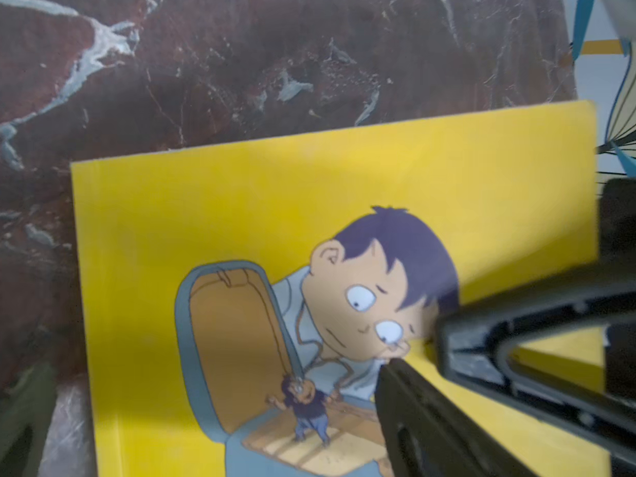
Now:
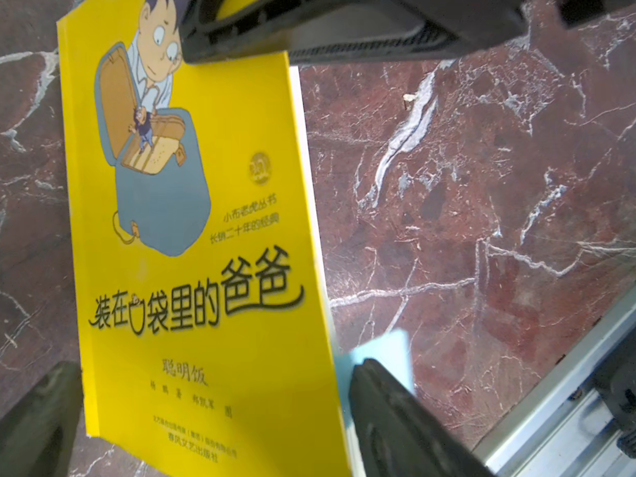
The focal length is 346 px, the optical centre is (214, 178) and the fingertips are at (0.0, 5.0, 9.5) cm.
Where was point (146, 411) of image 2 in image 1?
out of view
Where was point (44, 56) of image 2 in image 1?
[96, 28]
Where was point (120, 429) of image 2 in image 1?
out of view
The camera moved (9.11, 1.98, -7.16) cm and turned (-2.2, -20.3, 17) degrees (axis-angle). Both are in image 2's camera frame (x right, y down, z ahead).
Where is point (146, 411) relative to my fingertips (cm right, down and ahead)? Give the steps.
Same point in image 1: out of view, so can't triangulate
Estimated depth ≈ 14.4 cm
Right of the camera ≈ -2.9 cm
Down from the camera ≈ 9.1 cm
Offset = (right, down, depth) − fingertips = (-2.9, 9.1, 14.4) − (0.0, 5.0, 9.5) = (-2.9, 4.1, 4.9) cm
Between the fingers? no
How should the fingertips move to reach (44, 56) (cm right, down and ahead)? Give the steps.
Same point in image 1: (96, 28)
Lens distortion: small
With the camera's turn undone = (96, 28) rotated by (2.2, 20.3, -17) degrees = (183, 45)
Disparity in x = 183 − 44 = 139 px
Pixels from centre = 183 − 214 = -31 px
Depth = (focal length × move right − pixels from centre × move ahead) / disparity = (346 × 9.11 − (-31) × (-7.16)) / 139 = (3152.06 − 221.96) / 139 = 2930.1 / 139 = 21.1 cm
Right of the camera ≈ -10.4 cm
Down from the camera ≈ -7.0 cm
Offset = (right, down, depth) − fingertips = (-10.4, -7.0, 21.1) − (0.0, 5.0, 9.5) = (-10.4, -12.0, 11.6) cm
Between the fingers? no
